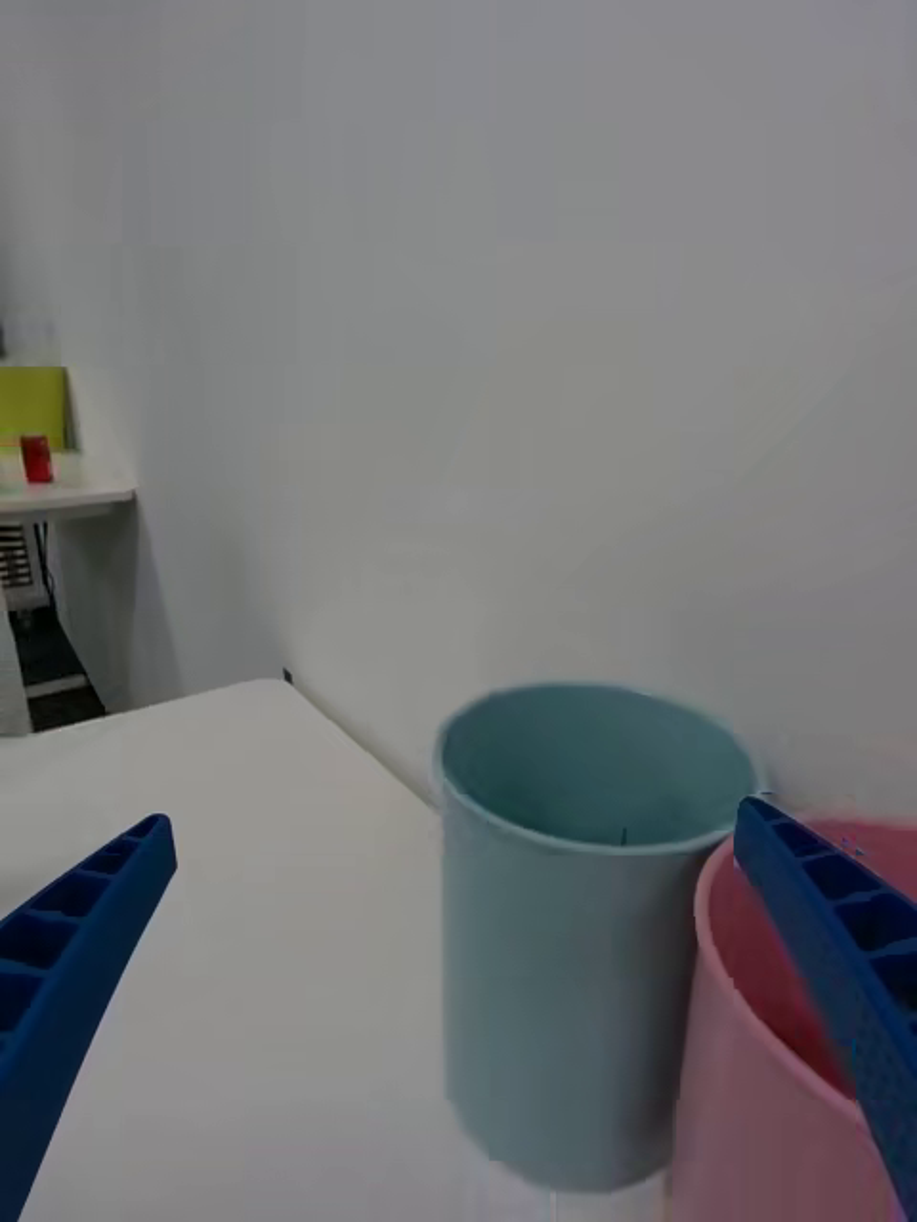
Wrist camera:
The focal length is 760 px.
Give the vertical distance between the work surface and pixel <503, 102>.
56.5 cm

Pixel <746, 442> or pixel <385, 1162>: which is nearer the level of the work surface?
pixel <385, 1162>

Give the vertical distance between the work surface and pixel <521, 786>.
15.6 cm

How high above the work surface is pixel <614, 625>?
24.5 cm

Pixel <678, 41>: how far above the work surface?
56.2 cm

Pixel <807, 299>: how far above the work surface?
43.7 cm

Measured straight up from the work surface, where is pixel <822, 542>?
32.8 cm

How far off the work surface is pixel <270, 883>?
0.0 cm

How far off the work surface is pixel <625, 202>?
49.1 cm

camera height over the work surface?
41.6 cm

